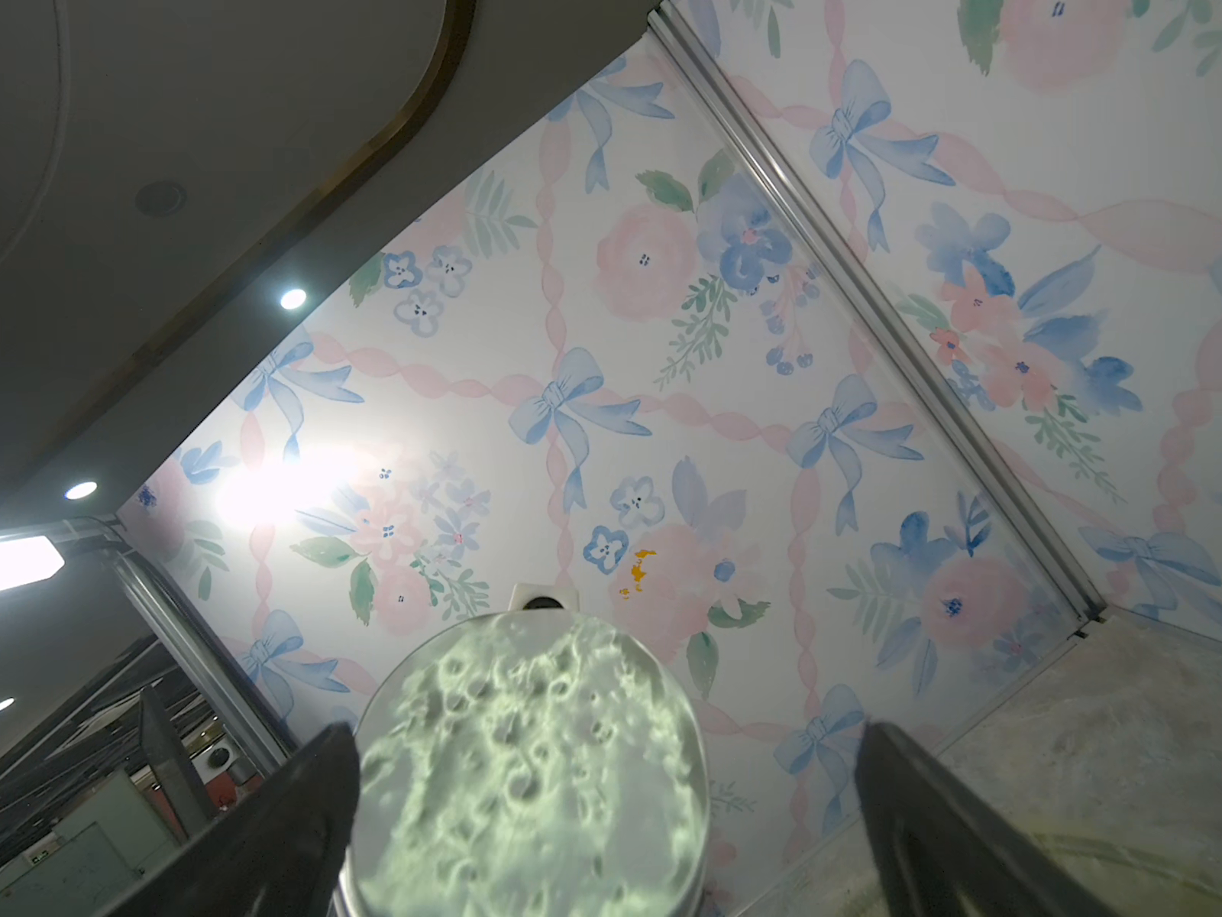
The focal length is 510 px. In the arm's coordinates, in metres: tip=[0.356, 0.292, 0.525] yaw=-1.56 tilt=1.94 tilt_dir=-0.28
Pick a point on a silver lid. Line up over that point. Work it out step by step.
Silver lid: pixel (530, 763)
Where the gripper would land: (689, 848)
Gap right in the image ≈ -0.020 m
Gap up in the image ≈ 0.012 m
Image right, in the arm's axes = (cos(yaw), sin(yaw)) = (cos(-1.56), sin(-1.56)) = (0.011, -1.000)
Image up, in the arm's axes = (-sin(yaw), cos(yaw)) = (1.000, 0.011)
Move = gap right * image right + gap up * image up = -0.020 * (0.011, -1.000) + 0.012 * (1.000, 0.011) = (0.012, 0.020) m
New position = tip + move = (0.356, 0.292) + (0.012, 0.020) = (0.368, 0.312) m
Distance to move = sqrt(0.012^2 + 0.020^2) = 0.023 m
Lined up before moving (within 0.02 m)? 0.023 >= 0.02, so no
